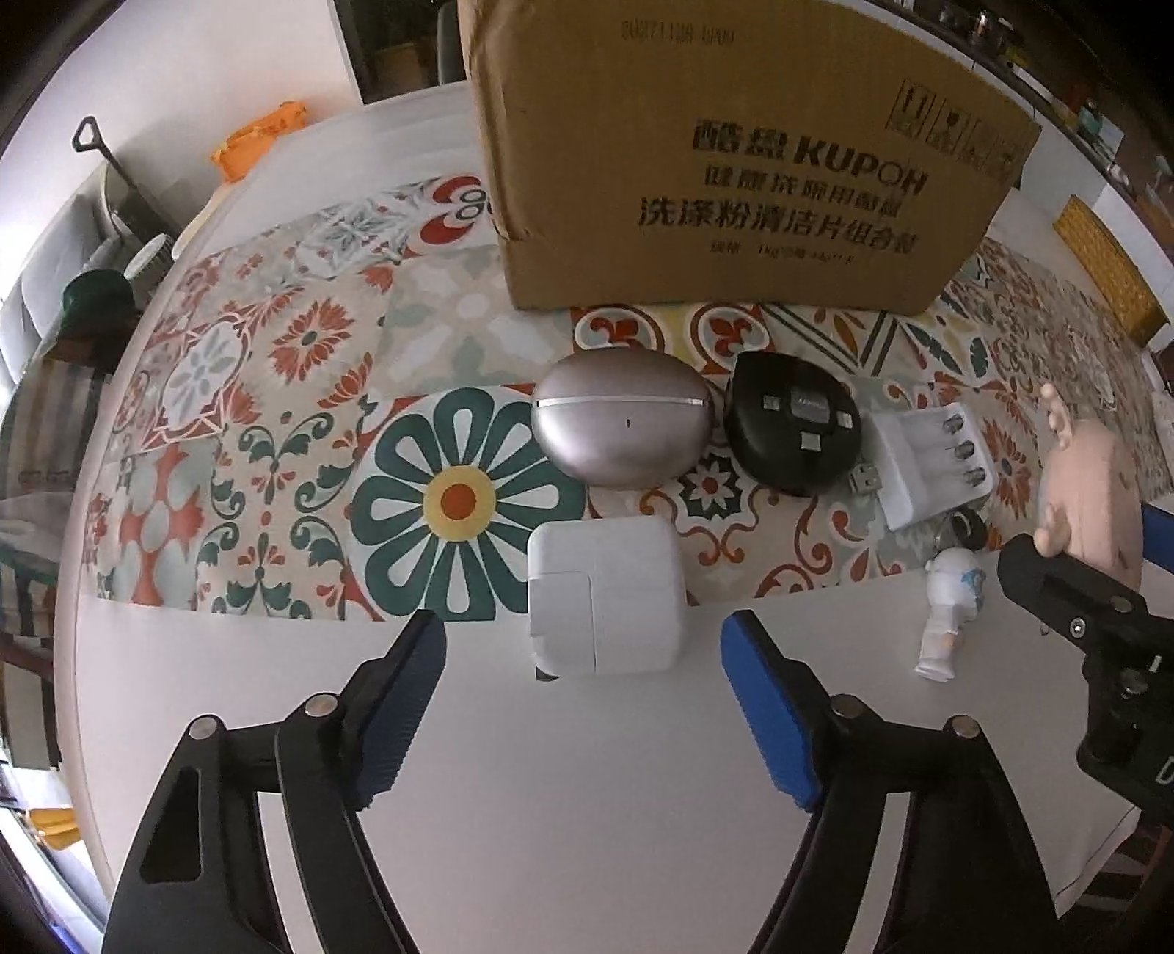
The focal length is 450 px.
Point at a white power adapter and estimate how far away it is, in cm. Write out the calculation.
Pixel: (606, 595)
Edges: (528, 601), (685, 592)
Apparent size = √((685 - 528)² + (601 - 592)²) = 157 px
Real size ≈ 4.2 cm
Distance = focal length × real size / apparent size = 450 × 4.2 / 157 = 12.0 cm
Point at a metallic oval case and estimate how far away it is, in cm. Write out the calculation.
Pixel: (624, 425)
Edges: (531, 418), (717, 418)
Apparent size = 717 - 531 = 186 px
Real size ≈ 6.2 cm
Distance = focal length × real size / apparent size = 450 × 6.2 / 186 = 15.0 cm
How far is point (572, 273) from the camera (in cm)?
16.5
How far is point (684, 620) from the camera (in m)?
0.12
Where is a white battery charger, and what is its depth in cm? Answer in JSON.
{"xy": [932, 461], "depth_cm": 15.0}
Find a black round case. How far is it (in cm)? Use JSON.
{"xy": [793, 432], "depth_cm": 13.8}
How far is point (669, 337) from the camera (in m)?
0.18
